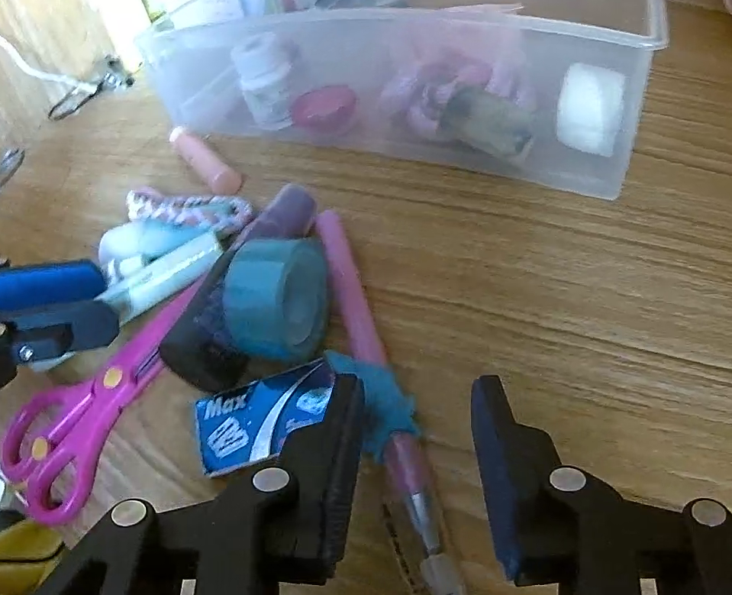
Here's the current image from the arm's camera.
Operator: What is the range offset of the surface at (130, 26) behind the surface at (86, 492)? [inches]
Robot: 8.7
Operator: how far the surface at (86, 492) from the surface at (136, 136)
[inches]
Robot: 10.0
Operator: How much distance separates the camera from the surface at (414, 61)? [inches]
Robot: 6.3
Operator: the surface at (203, 159) vs the surface at (525, 476), which is further away
Robot: surface at (203, 159)
Operator: Estimate, in the real 3D scene, the distance from the surface at (525, 476) to the surface at (532, 302). [inches]
Robot: 3.3
Operator: Is the surface at (532, 302) nearer to the camera than the surface at (136, 136), or the other way round?
Robot: surface at (532, 302)
